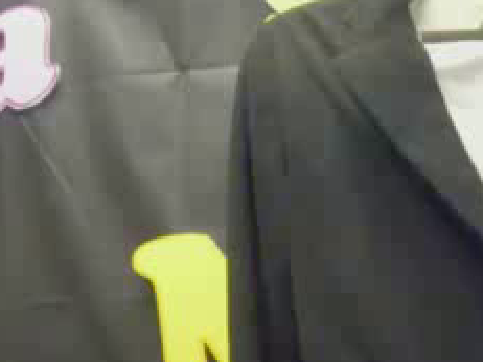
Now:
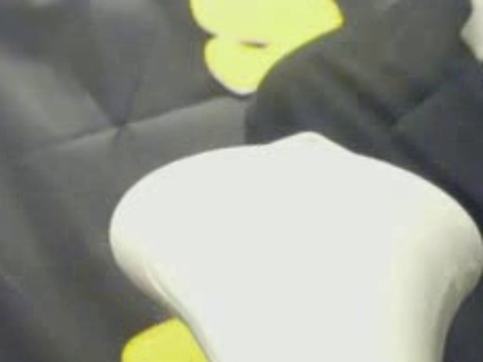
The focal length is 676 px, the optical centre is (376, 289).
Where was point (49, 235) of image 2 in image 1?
[102, 148]
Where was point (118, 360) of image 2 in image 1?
[129, 259]
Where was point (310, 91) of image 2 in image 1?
[289, 34]
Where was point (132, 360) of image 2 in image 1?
[141, 261]
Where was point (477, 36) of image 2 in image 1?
[422, 12]
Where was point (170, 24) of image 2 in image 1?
out of view
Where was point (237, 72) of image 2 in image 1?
hidden
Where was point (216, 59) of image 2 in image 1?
hidden
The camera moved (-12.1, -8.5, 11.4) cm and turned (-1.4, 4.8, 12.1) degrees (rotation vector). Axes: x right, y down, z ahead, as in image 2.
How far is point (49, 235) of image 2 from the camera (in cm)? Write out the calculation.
Match in image 1: (102, 148)
Lens distortion: too large to triangulate
Depth by eye ≈ 80.8 cm
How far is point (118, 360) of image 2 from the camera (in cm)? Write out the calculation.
Match in image 1: (129, 259)
Lens distortion: too large to triangulate
Depth by eye ≈ 82.4 cm
